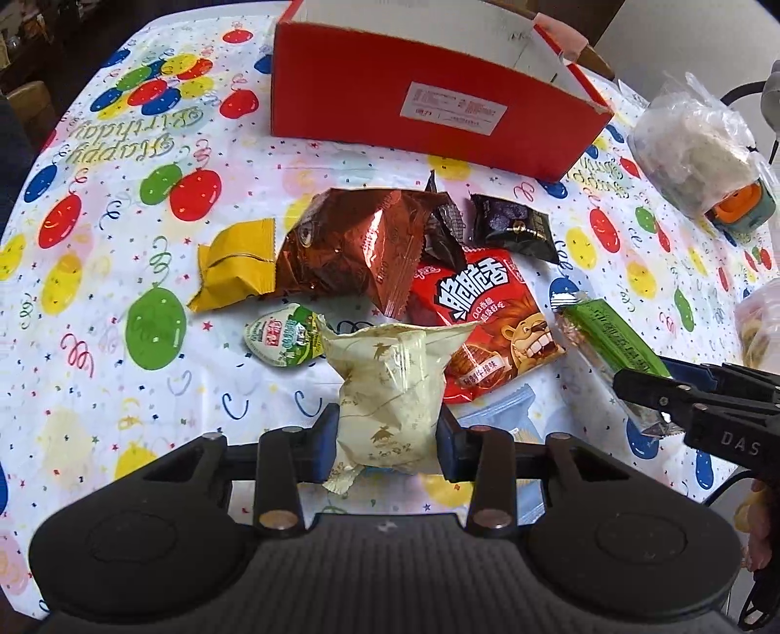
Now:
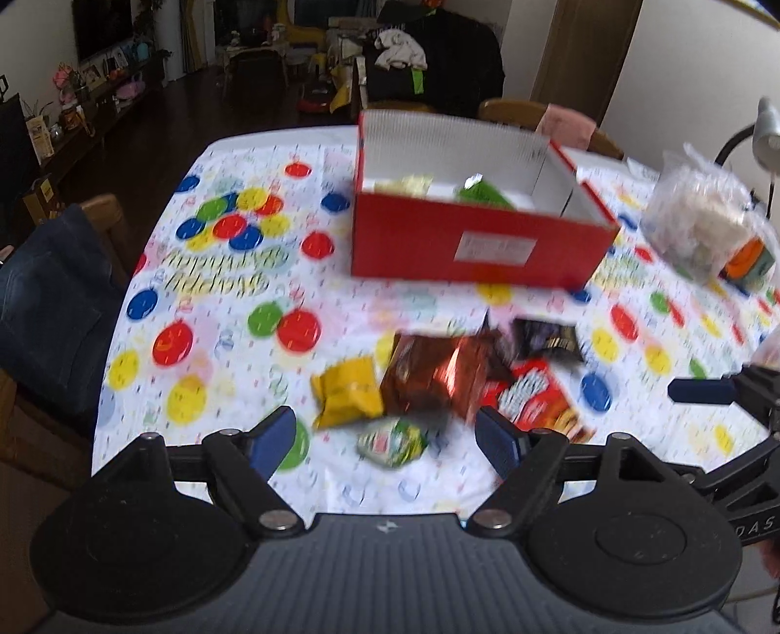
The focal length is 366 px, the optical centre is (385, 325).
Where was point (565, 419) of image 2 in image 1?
[528, 327]
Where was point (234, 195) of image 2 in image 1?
[161, 62]
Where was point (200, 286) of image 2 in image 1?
[101, 154]
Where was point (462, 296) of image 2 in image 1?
[407, 163]
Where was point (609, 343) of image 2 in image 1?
[587, 247]
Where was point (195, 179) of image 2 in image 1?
[125, 53]
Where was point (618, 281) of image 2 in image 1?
[601, 184]
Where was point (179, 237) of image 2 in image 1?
[93, 109]
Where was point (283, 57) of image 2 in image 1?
out of view
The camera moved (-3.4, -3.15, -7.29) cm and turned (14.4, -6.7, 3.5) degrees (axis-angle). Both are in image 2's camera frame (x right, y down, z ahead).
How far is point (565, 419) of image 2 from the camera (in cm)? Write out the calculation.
Match in image 1: (528, 327)
Lens distortion: too large to triangulate
Estimated depth ≈ 26.8 cm
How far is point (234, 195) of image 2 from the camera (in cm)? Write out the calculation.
Match in image 1: (161, 62)
Lens distortion: too large to triangulate
Estimated depth ≈ 45.6 cm
